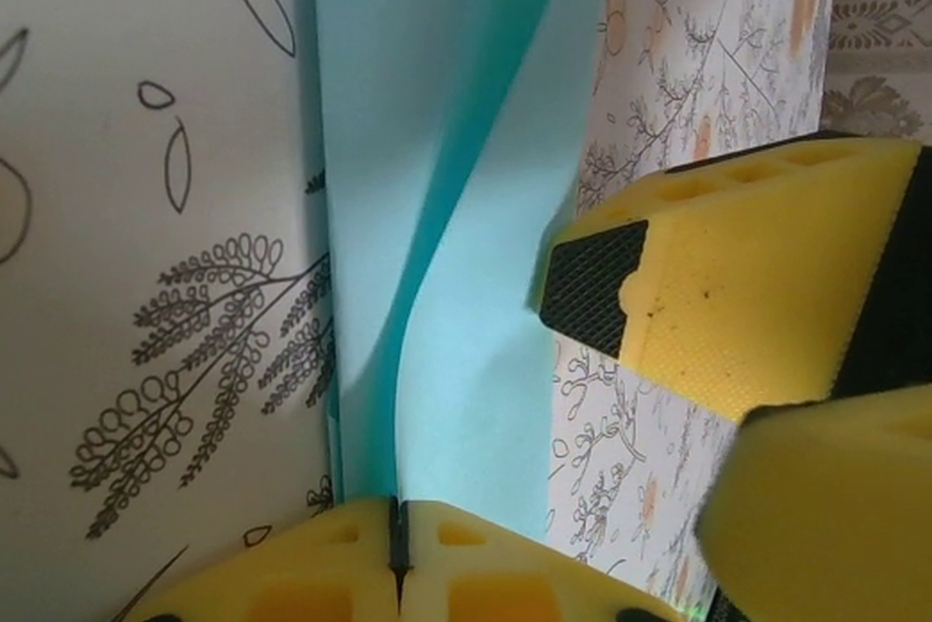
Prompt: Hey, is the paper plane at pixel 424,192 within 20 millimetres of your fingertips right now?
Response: no

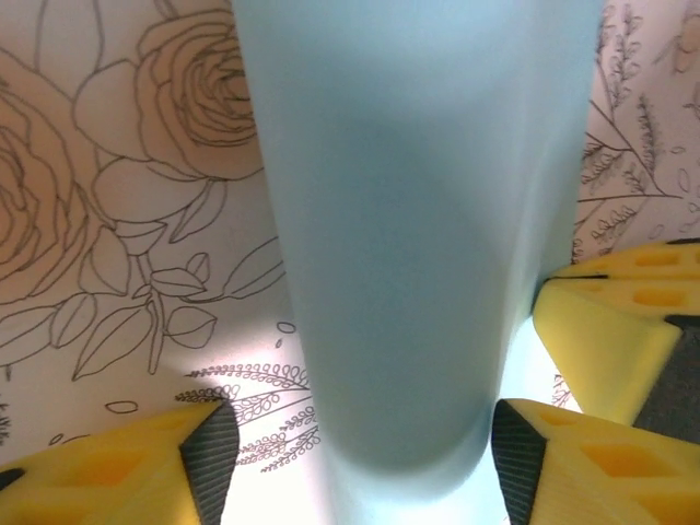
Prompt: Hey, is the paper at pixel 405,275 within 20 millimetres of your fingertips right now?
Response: no

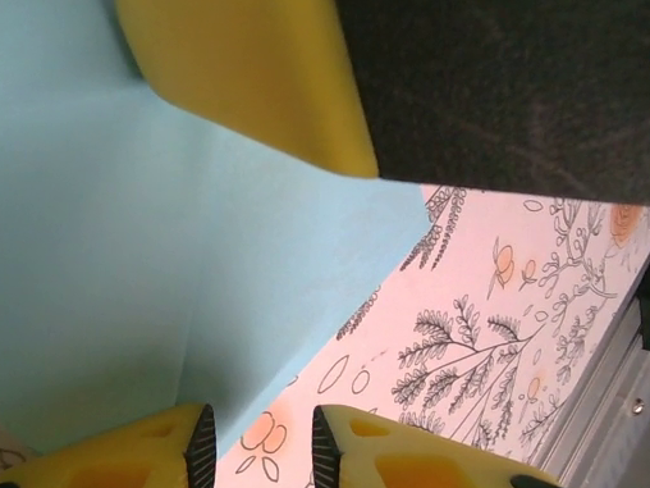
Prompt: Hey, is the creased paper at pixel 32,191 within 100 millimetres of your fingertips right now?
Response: yes

